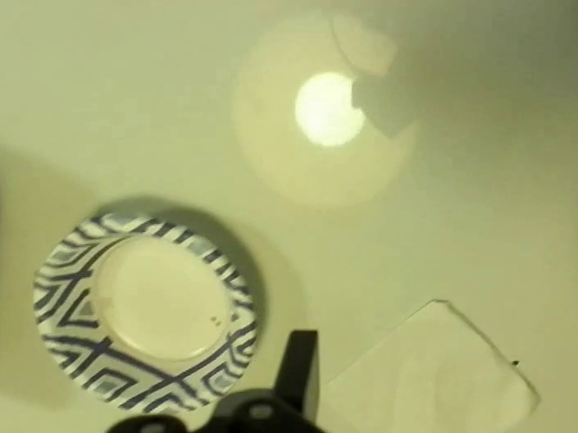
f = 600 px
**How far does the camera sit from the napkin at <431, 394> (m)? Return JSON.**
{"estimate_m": 0.462}

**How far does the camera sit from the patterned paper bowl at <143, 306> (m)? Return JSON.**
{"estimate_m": 0.441}

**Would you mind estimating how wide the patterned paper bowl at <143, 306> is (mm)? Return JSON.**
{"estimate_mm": 148}

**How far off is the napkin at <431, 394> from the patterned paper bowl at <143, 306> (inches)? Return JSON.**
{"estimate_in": 8.9}

